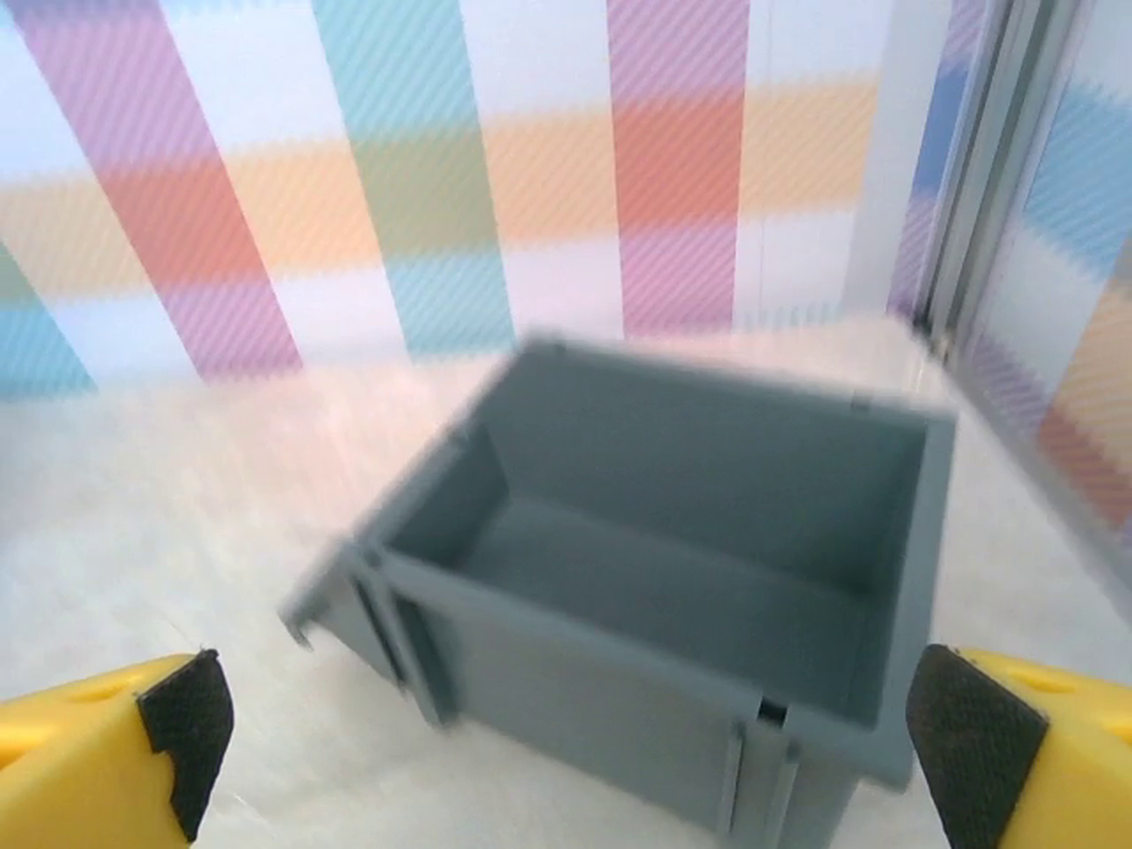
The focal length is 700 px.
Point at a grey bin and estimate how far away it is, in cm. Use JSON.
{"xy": [582, 681], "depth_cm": 22.6}
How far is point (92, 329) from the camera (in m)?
0.535
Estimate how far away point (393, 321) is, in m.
0.543
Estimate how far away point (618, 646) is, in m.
0.204
